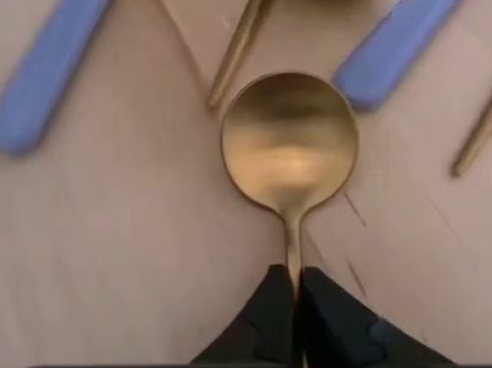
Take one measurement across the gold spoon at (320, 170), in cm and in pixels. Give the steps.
True size ≈ 3.1 cm
Opposite edges: (256, 202), (357, 152)
Apparent size = √((357 − 256)² + (202 − 152)²) = 113 px
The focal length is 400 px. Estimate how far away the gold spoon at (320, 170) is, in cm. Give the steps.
Distance = focal length × true size ÷ apparent size = 400 × 3.1 ÷ 113 = 11.0 cm
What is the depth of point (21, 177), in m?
0.115
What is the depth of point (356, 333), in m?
0.069
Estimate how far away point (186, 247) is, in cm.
10.8
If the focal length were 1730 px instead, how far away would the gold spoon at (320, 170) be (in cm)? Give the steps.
Distance = focal length × true size ÷ apparent size = 1730 × 3.1 ÷ 113 = 47.5 cm
